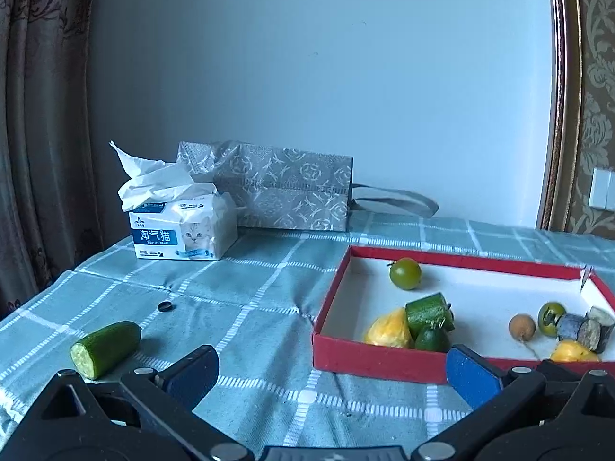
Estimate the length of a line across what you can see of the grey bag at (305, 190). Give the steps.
Real size ≈ 11.8 cm
Endpoints: (301, 229), (311, 152)
Apparent size = √((311 - 301)² + (229 - 152)²) = 78 px
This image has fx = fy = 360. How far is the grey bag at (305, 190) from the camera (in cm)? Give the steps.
Depth = focal length × real size / apparent size = 360 × 11.8 / 78 = 54.5 cm
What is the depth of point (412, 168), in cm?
79.1
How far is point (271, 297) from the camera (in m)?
0.37
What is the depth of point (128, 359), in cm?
26.4
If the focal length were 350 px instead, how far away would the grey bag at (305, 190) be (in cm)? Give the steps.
Depth = focal length × real size / apparent size = 350 × 11.8 / 78 = 52.9 cm
